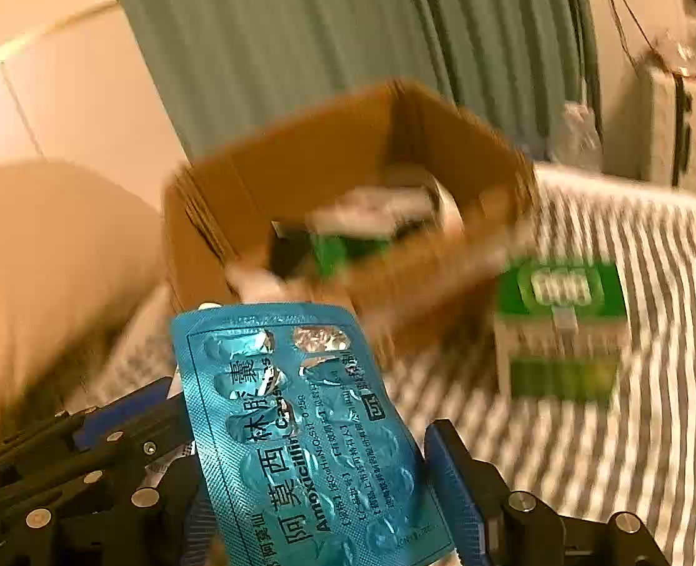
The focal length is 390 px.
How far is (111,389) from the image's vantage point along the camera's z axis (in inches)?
16.08

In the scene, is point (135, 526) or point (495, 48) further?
point (495, 48)

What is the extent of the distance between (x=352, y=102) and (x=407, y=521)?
1.277ft

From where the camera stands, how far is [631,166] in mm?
1529

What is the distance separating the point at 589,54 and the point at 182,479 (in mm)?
2137

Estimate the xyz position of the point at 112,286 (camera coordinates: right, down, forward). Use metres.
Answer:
(-0.289, -0.002, 0.412)

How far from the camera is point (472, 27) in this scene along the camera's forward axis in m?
1.67

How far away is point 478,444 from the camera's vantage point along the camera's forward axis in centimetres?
24.6

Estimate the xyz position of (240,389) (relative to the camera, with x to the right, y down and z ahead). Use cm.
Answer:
(-3.0, 3.0, 10.2)

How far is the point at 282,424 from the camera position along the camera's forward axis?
10.0 cm

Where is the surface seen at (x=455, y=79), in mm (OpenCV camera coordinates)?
(612, -1172, 1927)

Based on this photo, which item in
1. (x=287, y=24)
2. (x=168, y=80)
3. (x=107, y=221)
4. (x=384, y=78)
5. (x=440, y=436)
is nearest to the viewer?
(x=440, y=436)

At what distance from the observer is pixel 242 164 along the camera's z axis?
377 mm

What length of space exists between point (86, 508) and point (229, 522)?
0.04m

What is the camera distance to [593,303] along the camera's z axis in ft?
0.69

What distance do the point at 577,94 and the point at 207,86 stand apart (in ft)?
5.72

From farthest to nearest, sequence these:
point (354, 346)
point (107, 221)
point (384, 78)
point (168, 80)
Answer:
point (384, 78) > point (168, 80) > point (107, 221) > point (354, 346)

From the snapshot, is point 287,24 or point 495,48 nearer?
point 287,24

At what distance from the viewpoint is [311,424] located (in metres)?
0.10

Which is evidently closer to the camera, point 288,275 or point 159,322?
point 288,275

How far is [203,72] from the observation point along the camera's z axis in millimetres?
935

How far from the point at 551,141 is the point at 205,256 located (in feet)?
5.02

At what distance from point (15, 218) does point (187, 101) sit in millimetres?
721
